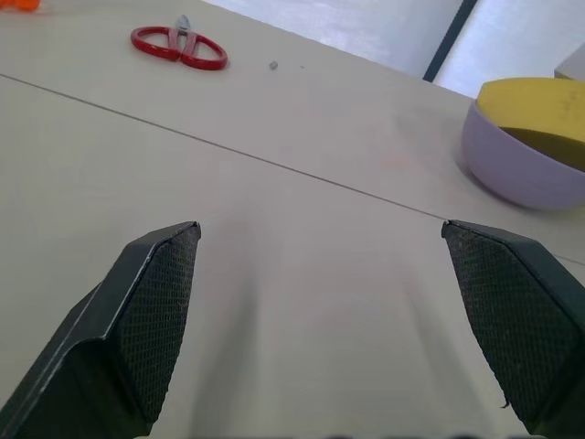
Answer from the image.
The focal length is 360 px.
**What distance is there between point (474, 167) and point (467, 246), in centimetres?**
27.9 centimetres

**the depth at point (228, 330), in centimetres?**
I'd estimate 15.1 centimetres.

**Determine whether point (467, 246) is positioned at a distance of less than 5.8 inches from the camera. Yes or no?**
Yes

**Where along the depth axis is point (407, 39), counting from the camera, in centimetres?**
About 83.7 centimetres.

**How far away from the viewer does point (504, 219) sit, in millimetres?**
It's roughly 315 millimetres from the lens.

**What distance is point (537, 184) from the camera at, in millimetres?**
About 309 millimetres from the camera.

